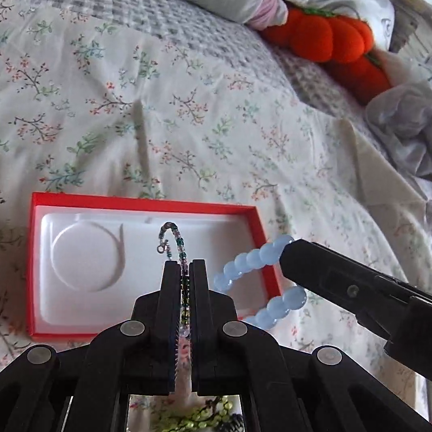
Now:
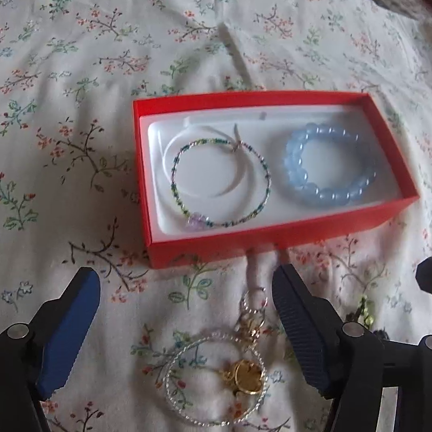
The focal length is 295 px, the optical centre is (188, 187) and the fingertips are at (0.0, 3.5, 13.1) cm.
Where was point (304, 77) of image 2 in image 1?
[201, 173]
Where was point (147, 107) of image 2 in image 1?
[44, 199]
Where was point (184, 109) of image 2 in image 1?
[77, 205]
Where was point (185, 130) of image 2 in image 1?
[75, 224]
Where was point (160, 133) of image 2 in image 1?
[53, 225]
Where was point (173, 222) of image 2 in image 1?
[54, 310]
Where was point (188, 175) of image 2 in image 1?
[72, 268]
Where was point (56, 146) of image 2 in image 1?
out of view
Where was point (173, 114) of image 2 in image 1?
[66, 208]
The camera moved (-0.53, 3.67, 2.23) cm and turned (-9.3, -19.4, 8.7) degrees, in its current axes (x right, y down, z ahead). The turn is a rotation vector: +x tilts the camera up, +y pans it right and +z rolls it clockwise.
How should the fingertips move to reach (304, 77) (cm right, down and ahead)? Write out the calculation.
In image 1: (201, 173)
Lens distortion: too large to triangulate
Depth by eye ~ 27.4 cm
Right of the camera ~ 12.0 cm
Down from the camera ~ -11.4 cm
From the fingertips = (right, down, depth) - fingertips = (12.0, -11.4, 27.4) - (0.0, 3.5, 13.1) = (12.0, -14.9, 14.3) cm
Is that point where the fingertips would close? no
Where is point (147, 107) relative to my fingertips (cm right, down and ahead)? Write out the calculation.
In image 1: (44, 199)
Lens distortion: too large to triangulate
Depth by eye ~ 18.0 cm
Right of the camera ~ -2.6 cm
Down from the camera ~ -5.0 cm
From the fingertips = (right, down, depth) - fingertips = (-2.6, -5.0, 18.0) - (0.0, 3.5, 13.1) = (-2.6, -8.5, 4.9) cm
Is that point where the fingertips would close? no
